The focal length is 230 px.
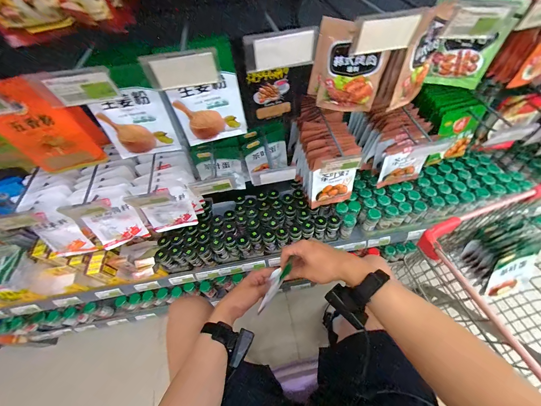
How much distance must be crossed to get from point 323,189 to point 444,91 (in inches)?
18.02

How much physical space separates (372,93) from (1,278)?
41.66 inches

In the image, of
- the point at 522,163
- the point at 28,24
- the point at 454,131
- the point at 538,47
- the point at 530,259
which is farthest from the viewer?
the point at 522,163

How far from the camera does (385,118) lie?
2.026ft

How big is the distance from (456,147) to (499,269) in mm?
375

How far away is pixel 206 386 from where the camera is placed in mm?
421

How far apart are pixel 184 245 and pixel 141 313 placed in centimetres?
40.5

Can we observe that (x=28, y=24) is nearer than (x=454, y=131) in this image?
Yes

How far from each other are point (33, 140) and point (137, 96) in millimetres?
197

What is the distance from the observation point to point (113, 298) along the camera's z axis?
2.618 ft

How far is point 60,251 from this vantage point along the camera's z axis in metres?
0.613

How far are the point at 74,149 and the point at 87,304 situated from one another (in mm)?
603

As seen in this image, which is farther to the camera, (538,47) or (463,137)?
(463,137)

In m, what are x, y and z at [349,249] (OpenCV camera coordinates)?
(0.281, 0.164, 0.820)

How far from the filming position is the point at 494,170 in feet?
2.567

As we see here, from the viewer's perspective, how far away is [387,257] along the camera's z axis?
88.3 centimetres

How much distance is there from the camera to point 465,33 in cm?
34.0

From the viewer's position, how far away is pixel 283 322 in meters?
1.003

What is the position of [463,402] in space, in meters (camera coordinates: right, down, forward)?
(0.212, 0.219, 0.253)

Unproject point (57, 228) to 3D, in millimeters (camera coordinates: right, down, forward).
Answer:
(-517, 63, 559)

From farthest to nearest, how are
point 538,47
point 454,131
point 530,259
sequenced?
point 454,131 → point 530,259 → point 538,47

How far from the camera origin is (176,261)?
2.408ft

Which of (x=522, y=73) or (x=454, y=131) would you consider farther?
(x=454, y=131)
